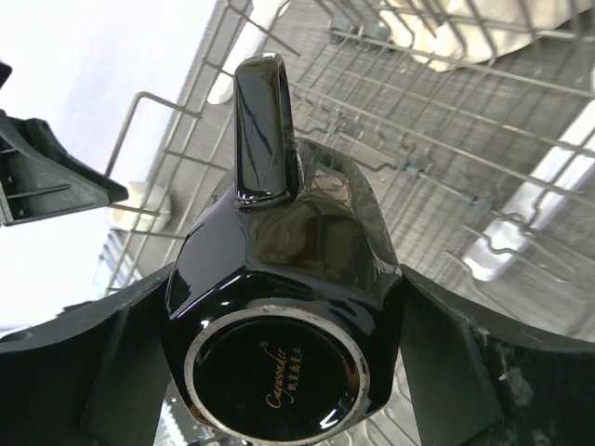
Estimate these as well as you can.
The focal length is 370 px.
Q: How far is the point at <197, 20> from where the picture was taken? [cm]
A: 73.8 centimetres.
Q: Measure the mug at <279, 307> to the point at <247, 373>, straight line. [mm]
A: 22 millimetres.
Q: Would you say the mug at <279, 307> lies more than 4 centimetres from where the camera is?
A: Yes.
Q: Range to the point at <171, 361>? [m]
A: 0.091 metres.
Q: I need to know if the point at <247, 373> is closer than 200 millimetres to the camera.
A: Yes.
